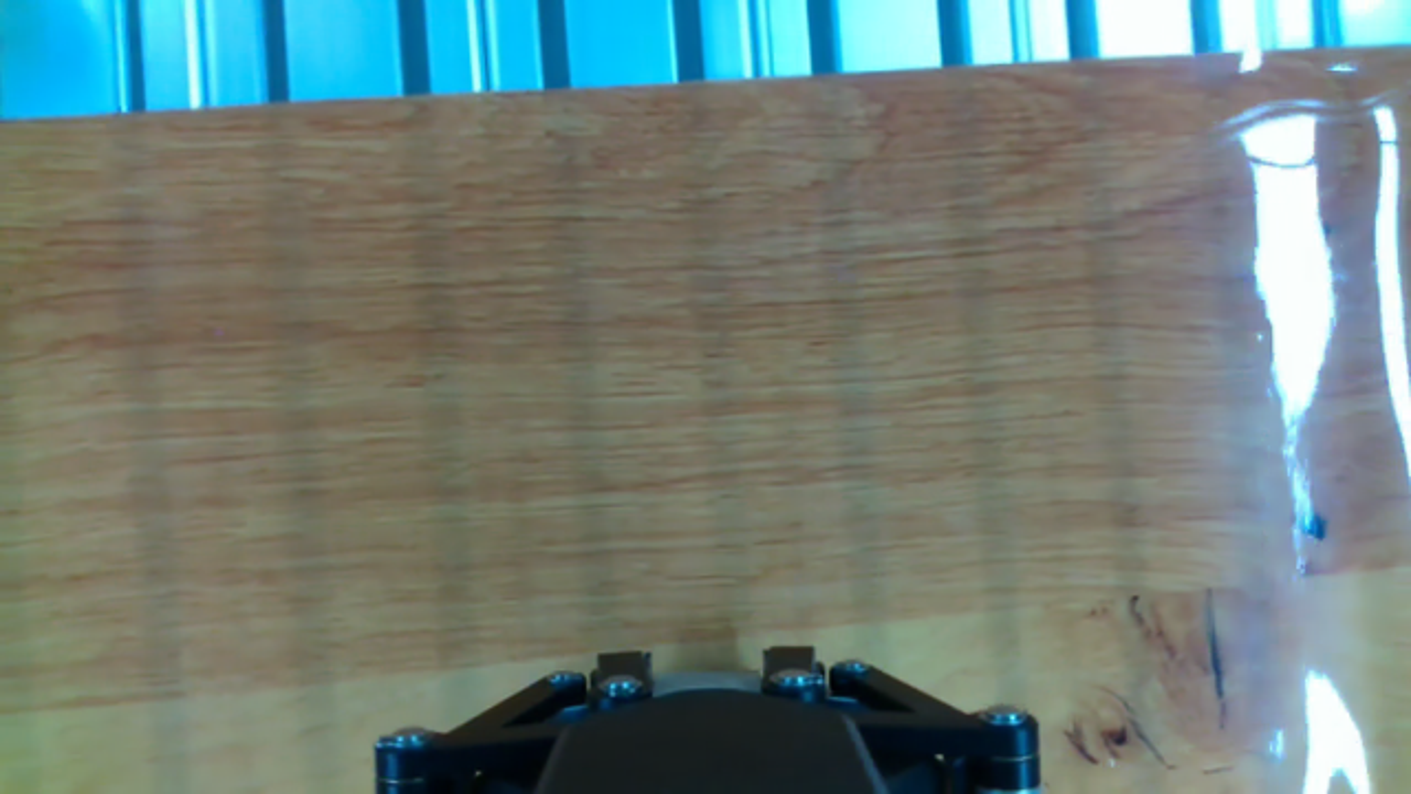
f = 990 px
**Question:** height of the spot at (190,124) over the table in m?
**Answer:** It's 0.00 metres up.

